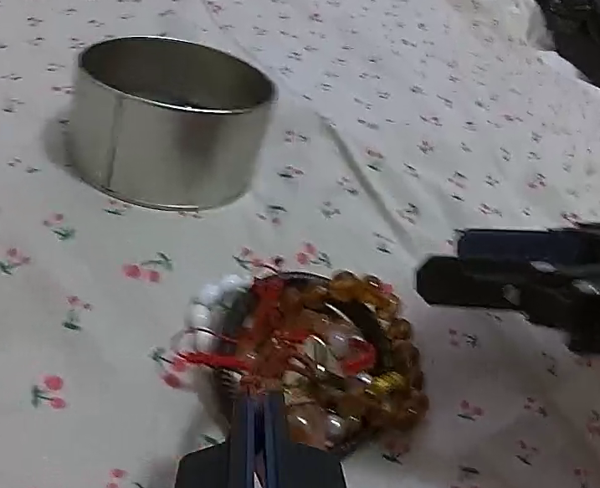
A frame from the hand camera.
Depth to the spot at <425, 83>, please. 0.435 m
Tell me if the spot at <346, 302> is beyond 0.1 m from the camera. yes
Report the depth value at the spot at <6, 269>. 0.169 m
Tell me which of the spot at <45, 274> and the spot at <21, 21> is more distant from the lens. the spot at <21, 21>
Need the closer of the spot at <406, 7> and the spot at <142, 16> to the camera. the spot at <142, 16>
